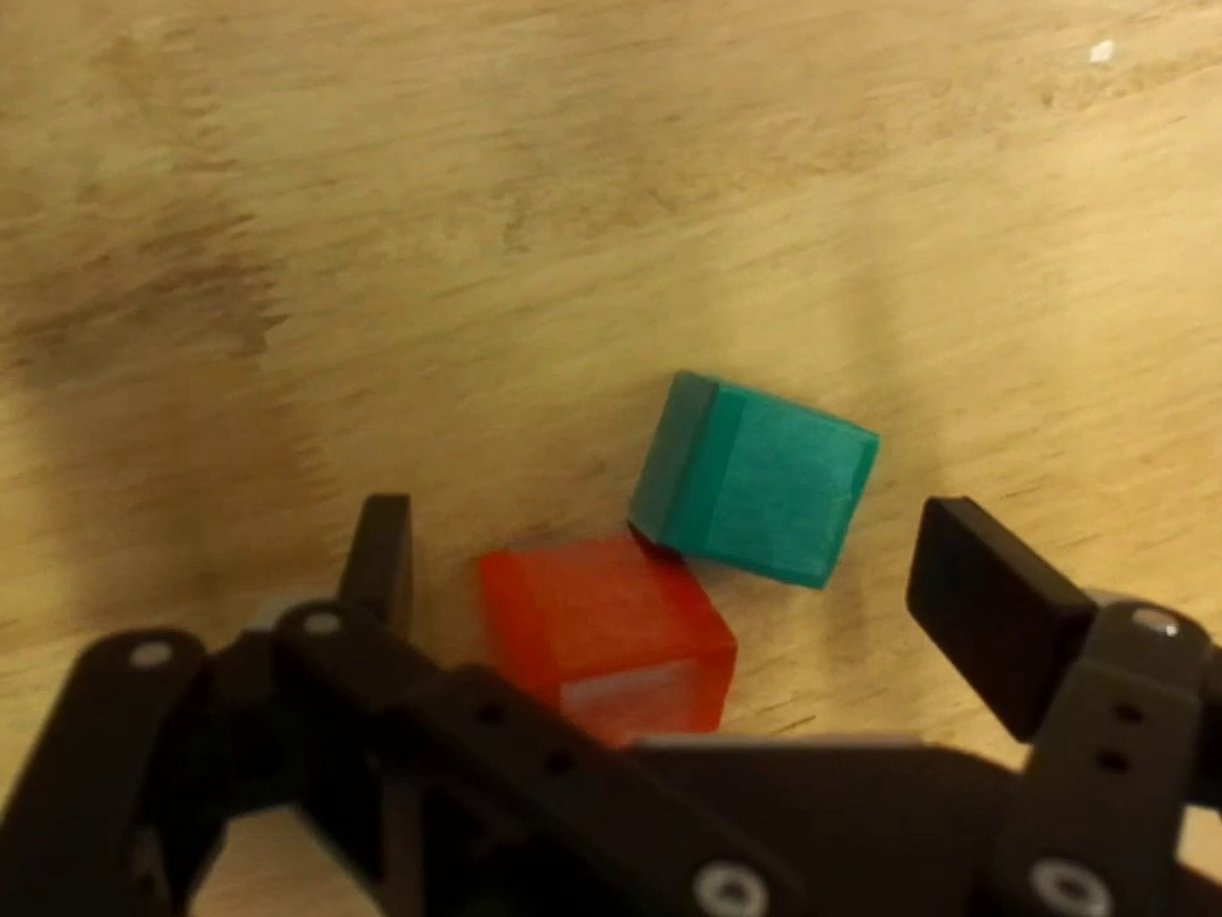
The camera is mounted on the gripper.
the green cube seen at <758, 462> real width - 41 mm
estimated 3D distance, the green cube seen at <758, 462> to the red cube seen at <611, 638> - 43 mm
